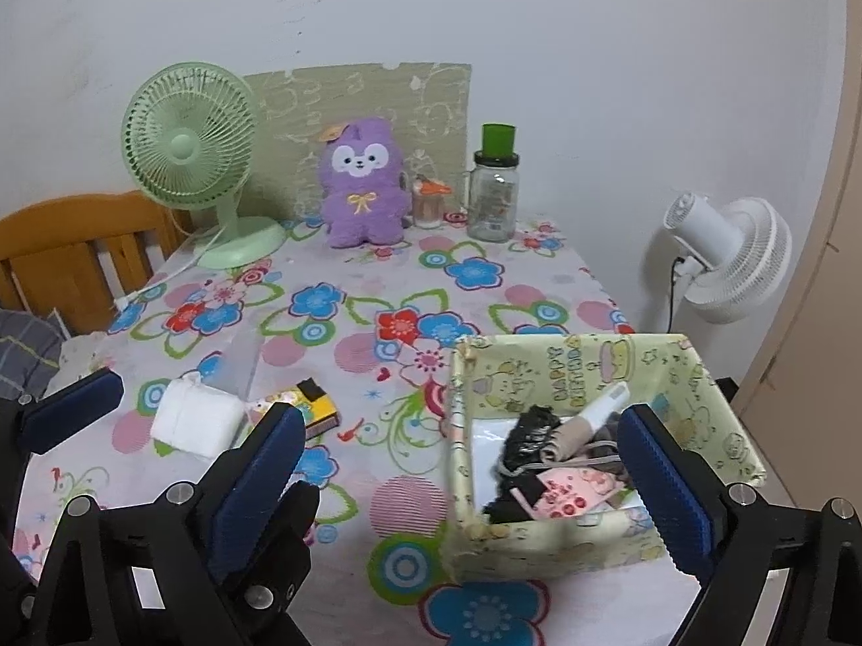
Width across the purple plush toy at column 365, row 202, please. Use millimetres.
about 126 millimetres
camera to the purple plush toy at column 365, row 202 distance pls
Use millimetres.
about 607 millimetres
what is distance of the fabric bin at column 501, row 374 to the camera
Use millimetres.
about 311 millimetres
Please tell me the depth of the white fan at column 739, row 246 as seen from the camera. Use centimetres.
about 66.9 centimetres
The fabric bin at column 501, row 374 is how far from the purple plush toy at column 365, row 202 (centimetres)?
about 40.3 centimetres
